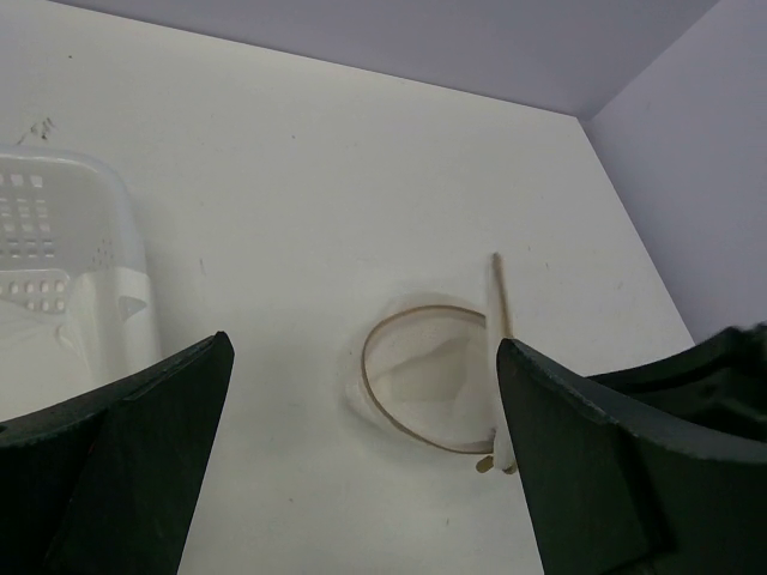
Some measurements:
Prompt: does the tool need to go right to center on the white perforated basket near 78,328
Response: No

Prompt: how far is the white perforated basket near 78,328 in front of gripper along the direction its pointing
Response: About 4.4 inches.

